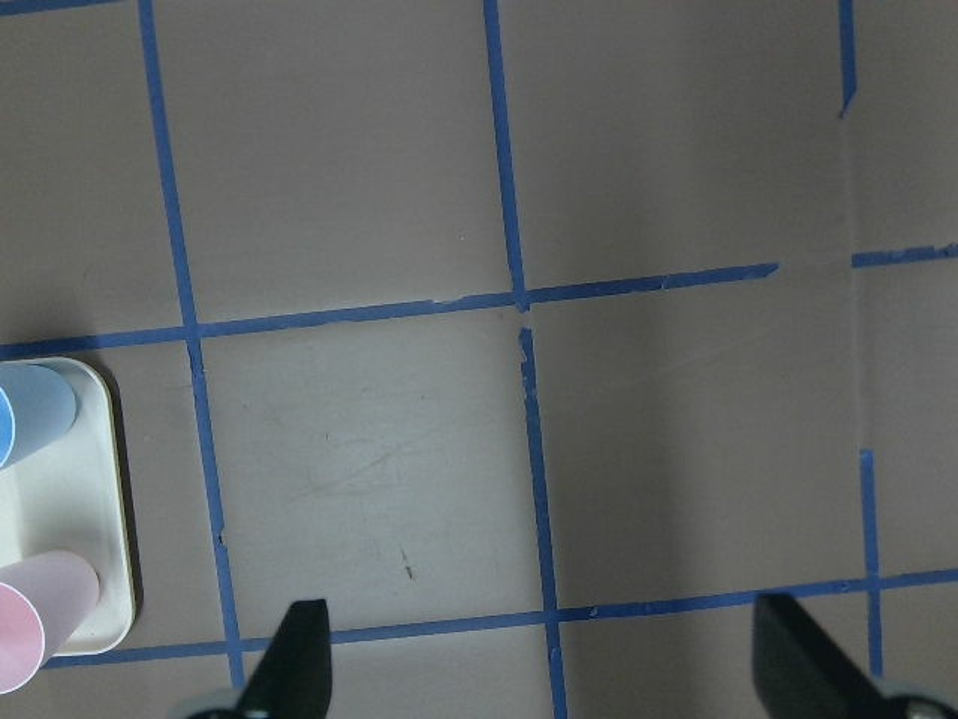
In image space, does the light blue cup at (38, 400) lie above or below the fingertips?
above
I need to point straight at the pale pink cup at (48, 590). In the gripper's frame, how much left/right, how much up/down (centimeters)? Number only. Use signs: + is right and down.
(-30.1, 12.6)
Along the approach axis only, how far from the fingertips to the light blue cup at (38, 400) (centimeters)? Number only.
29.5
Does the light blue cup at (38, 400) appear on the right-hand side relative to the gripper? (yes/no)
no
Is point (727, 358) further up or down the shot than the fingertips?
up
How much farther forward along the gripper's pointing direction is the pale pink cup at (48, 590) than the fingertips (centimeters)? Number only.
28.1
